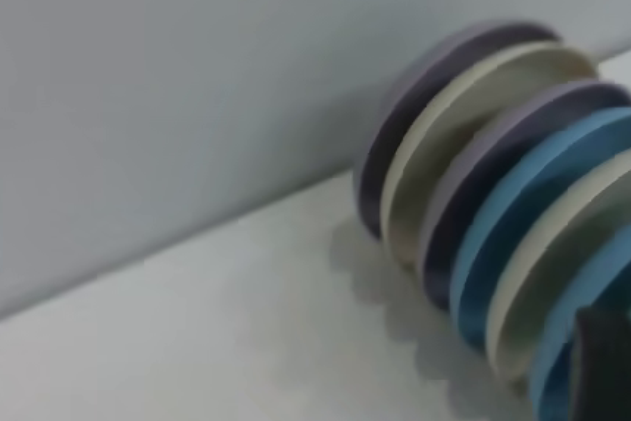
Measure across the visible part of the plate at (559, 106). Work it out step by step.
True size ≈ 16.3 cm
Edge pixels: (418, 269), (590, 80)
Size in pixels = √((590 − 418)² + (269 − 80)²) = 256 px
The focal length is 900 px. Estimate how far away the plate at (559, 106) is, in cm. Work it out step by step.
Distance = focal length × true size / size in pixels = 900 × 16.3 / 256 = 57.3 cm
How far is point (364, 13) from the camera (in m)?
0.63
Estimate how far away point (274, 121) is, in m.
0.65
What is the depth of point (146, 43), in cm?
52.3
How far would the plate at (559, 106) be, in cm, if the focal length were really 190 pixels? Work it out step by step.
Distance = focal length × true size / size in pixels = 190 × 16.3 / 256 = 12.1 cm
